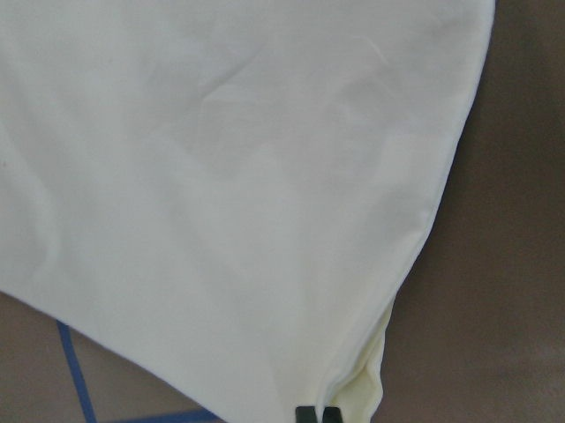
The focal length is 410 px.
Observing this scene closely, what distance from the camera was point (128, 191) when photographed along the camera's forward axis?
0.921 feet

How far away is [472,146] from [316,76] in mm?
97

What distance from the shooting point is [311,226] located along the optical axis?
244 mm

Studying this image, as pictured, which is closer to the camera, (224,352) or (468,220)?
(468,220)

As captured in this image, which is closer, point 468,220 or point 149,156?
point 468,220

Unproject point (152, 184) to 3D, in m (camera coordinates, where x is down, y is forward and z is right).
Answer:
(-0.017, 0.276, -0.089)

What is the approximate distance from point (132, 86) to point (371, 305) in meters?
0.209

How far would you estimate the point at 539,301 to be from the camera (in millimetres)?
220

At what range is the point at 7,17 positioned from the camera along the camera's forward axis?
30.0 cm

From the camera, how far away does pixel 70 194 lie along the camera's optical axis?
0.293 m

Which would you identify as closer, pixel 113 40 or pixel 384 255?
pixel 384 255

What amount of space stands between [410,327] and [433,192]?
81 millimetres

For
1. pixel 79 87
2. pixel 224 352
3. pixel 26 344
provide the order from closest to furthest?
pixel 224 352 < pixel 79 87 < pixel 26 344

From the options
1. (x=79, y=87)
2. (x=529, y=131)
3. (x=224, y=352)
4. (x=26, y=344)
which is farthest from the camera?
(x=26, y=344)

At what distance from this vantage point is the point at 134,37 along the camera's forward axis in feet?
0.896

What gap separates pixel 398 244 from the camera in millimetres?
220

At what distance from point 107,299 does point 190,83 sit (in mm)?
162

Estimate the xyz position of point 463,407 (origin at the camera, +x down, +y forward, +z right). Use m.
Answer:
(0.113, 0.233, 0.103)

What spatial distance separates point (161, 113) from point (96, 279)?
0.419 feet

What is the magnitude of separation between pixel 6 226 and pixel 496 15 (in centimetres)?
35.5

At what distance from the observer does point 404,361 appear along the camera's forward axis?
241mm

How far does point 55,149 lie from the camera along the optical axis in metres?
0.295

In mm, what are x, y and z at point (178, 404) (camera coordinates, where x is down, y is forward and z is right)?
(134, 280, -72)
